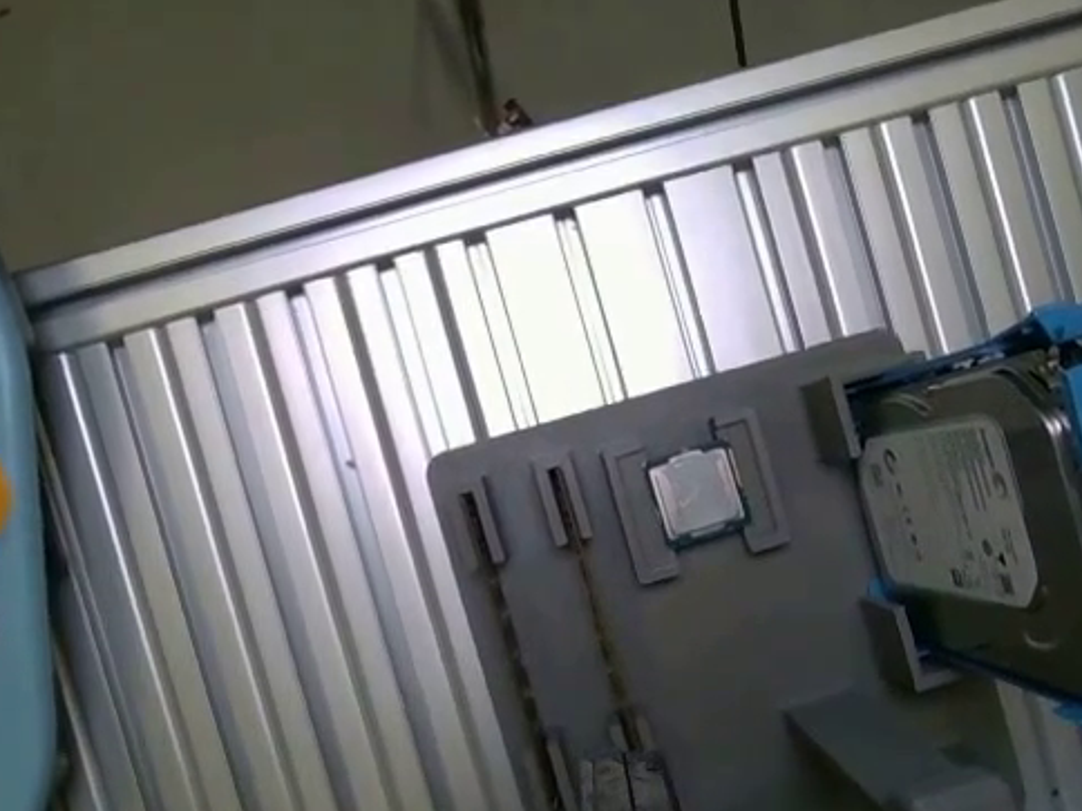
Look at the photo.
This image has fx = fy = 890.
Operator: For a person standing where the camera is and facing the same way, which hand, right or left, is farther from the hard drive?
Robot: left
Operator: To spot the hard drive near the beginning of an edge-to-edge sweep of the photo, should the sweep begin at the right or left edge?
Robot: right
